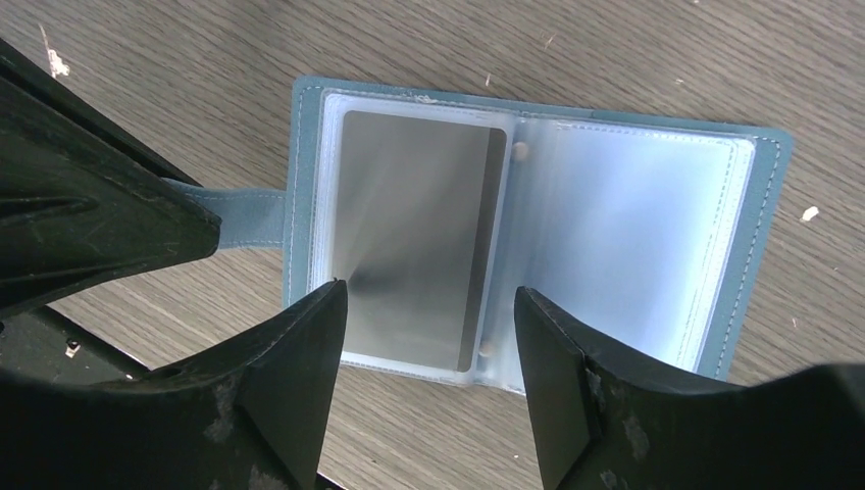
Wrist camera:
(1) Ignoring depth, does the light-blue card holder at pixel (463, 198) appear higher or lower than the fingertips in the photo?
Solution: higher
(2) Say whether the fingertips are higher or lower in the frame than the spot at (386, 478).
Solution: higher
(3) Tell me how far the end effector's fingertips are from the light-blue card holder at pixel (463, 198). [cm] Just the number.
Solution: 3.5
